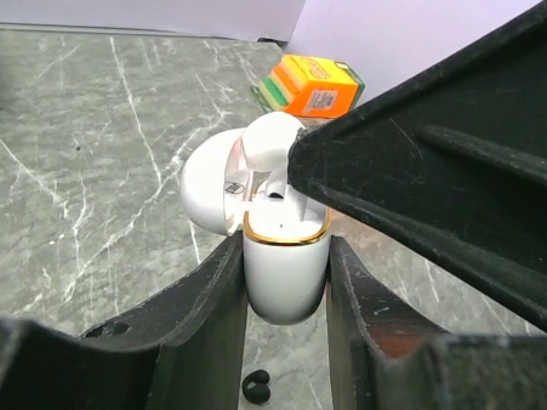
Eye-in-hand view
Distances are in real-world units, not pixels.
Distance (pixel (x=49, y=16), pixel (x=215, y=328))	72.0 cm.
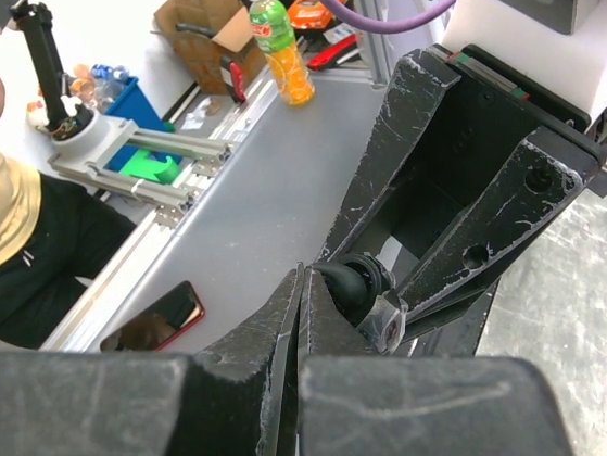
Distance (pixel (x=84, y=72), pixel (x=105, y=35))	33.7 cm.
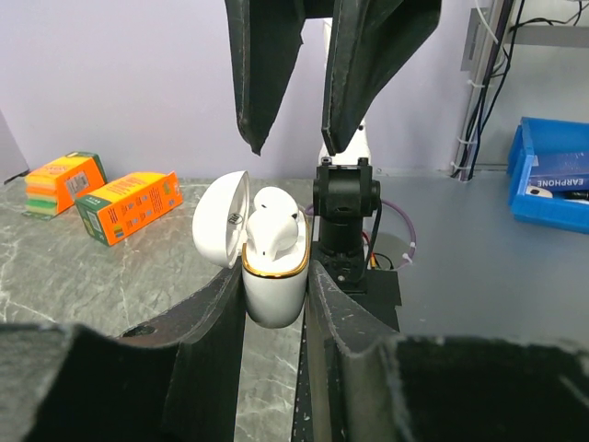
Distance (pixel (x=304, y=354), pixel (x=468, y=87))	58.6 cm.
